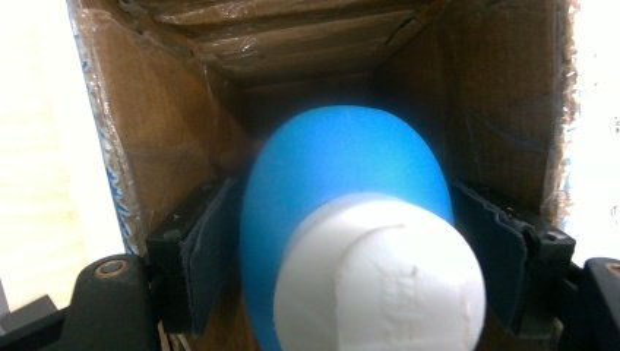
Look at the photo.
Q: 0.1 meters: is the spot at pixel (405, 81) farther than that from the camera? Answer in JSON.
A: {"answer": true}
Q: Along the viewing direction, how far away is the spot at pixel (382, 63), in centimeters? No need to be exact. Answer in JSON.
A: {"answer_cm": 19}
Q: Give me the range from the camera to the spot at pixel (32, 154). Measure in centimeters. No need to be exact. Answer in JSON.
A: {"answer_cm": 24}
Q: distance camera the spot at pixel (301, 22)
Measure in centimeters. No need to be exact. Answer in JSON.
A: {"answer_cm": 11}
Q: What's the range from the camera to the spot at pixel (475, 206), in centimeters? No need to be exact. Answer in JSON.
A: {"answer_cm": 8}
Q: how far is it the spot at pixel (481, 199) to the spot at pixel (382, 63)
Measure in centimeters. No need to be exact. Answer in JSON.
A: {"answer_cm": 14}
